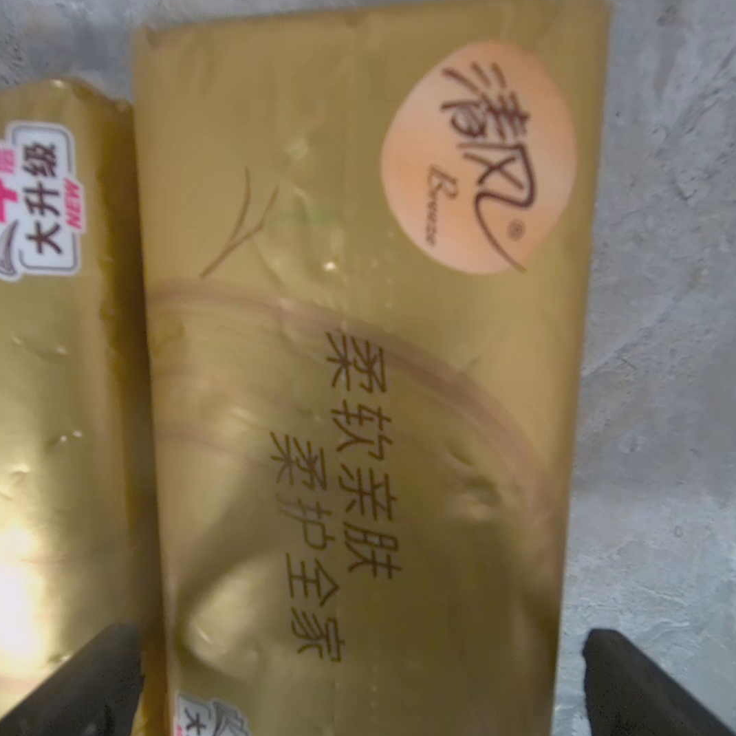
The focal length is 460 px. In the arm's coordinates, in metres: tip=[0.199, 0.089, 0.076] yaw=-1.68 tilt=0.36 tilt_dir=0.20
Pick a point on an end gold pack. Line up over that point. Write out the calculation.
End gold pack: at (367, 153)
Where the gripper would land: (363, 644)
Gap right in the picture ≈ 0.001 m
Gap up in the picture ≈ 0.087 m
Picture right, in the arm's axes = (cos(yaw), sin(yaw)) = (cos(-1.68), sin(-1.68)) = (-0.109, -0.994)
Picture up, in the arm's axes = (-sin(yaw), cos(yaw)) = (0.994, -0.109)
Move = gap right * picture right + gap up * picture up = 0.001 * (-0.109, -0.994) + 0.087 * (0.994, -0.109) = (0.086, -0.010) m
Goal = tip + move = (0.199, 0.089) + (0.086, -0.010) = (0.285, 0.079) m
Distance to move = sqrt(0.086^2 + (-0.010)^2) = 0.087 m
Lined up already (within 0.02 m)? 0.087 >= 0.02, so no
